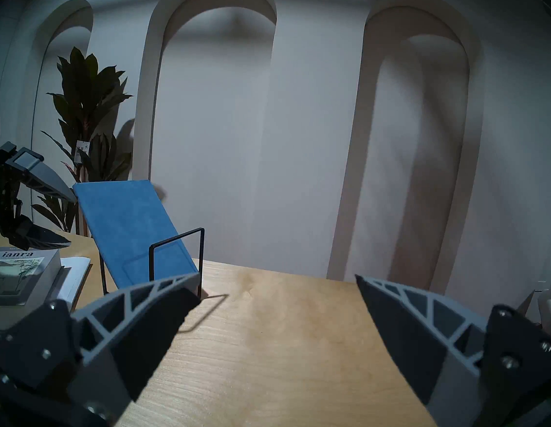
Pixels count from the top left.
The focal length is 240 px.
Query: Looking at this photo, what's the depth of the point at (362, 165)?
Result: Its depth is about 149 centimeters.
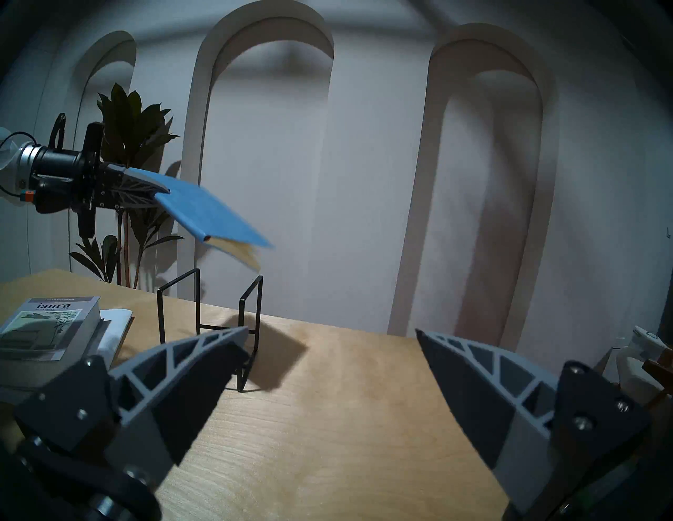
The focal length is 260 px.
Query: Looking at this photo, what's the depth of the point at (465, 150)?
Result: Its depth is about 141 centimeters.
